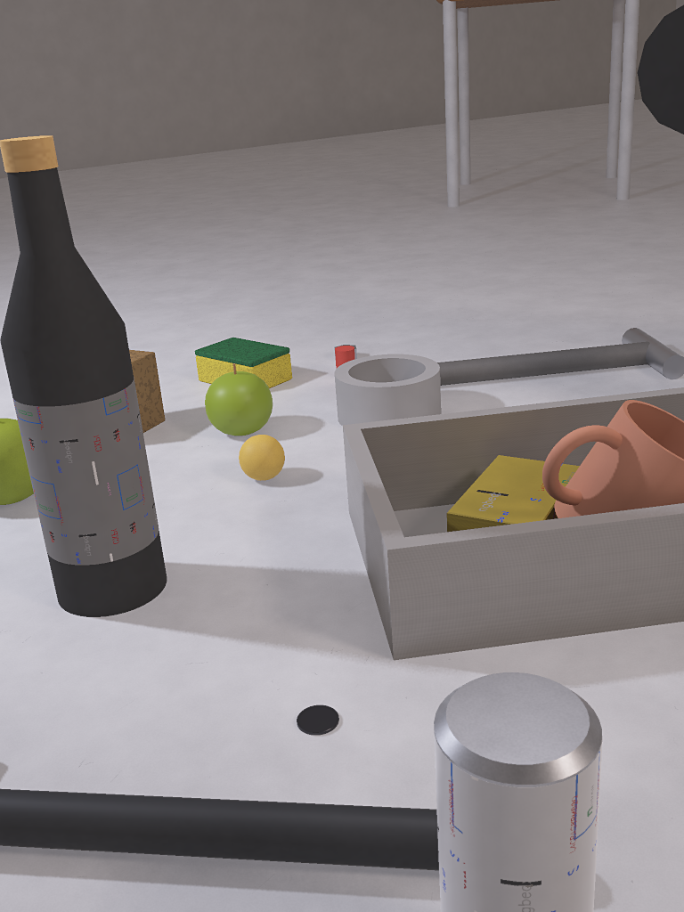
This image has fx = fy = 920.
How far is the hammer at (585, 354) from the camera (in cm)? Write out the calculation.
True span ≈ 20.5 cm
Edges: (478, 358), (677, 352)
Span in pixels = √((677 − 478)² + (358 − 352)²) = 199 px
Depth = focal length × true span ÷ span in pixels = 920 × 20.5 ÷ 199 = 94.8 cm
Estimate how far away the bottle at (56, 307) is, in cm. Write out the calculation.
True span ≈ 30.1 cm
Edges: (20, 138), (123, 612)
Span in pixels = √((123 − 20)² + (612 − 138)²) = 485 px
Depth = focal length × true span ÷ span in pixels = 920 × 30.1 ÷ 485 = 57.1 cm
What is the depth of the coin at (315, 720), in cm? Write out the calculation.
True span ≈ 2.3 cm
Edges: (297, 720), (338, 720)
Span in pixels = 338 − 297 = 41 px
Depth = focal length × true span ÷ span in pixels = 920 × 2.3 ÷ 41 = 51.6 cm
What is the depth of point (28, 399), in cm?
56.2
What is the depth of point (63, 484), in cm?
57.9
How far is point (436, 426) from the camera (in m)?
0.701
